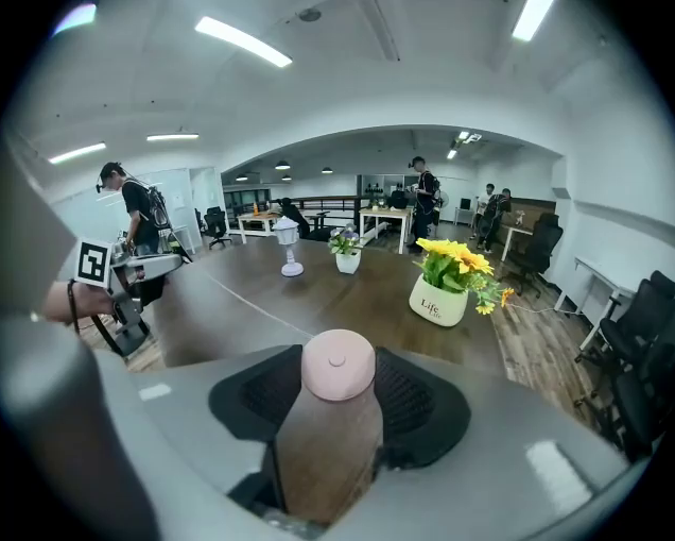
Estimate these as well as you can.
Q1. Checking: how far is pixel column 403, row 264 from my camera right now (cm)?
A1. 59.3 cm.

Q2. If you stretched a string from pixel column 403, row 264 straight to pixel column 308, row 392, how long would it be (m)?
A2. 0.536 m.

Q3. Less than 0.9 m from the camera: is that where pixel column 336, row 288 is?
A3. Yep.

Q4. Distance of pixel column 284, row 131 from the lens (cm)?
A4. 259.9 cm.

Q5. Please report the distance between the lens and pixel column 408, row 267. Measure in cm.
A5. 56.5 cm.

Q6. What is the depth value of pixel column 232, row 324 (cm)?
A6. 31.7 cm.

